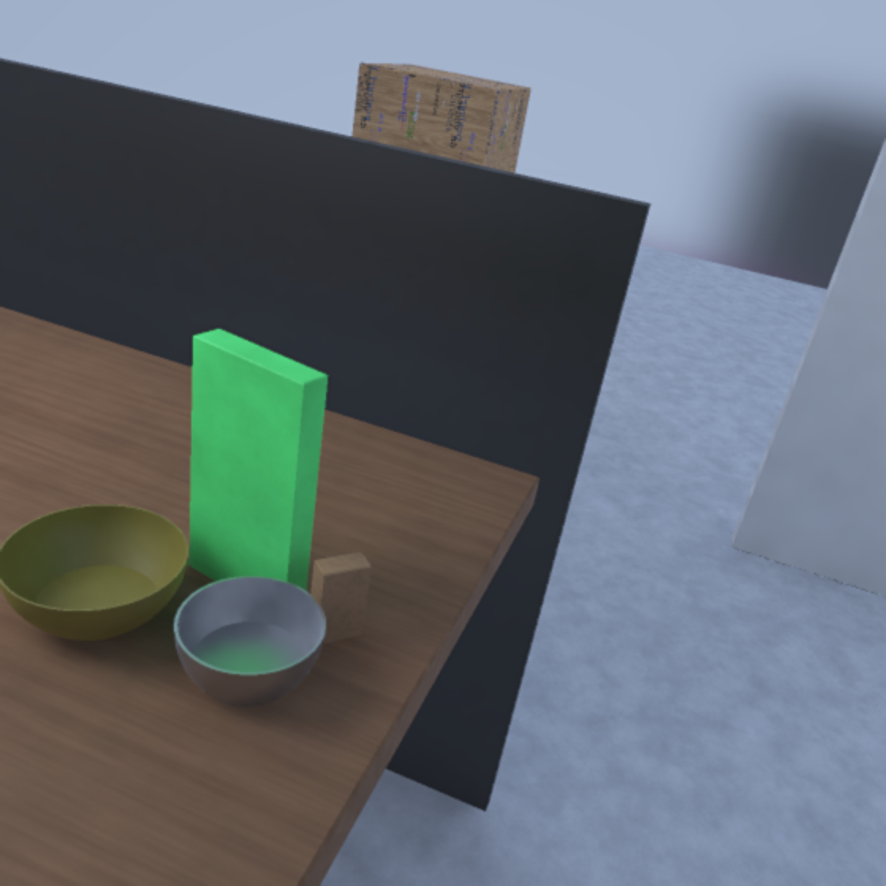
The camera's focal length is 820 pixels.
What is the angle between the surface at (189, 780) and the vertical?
90°.

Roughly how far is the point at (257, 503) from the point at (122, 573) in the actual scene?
10 cm.

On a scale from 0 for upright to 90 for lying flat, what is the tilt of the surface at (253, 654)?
90°.

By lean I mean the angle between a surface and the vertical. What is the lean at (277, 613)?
22°.

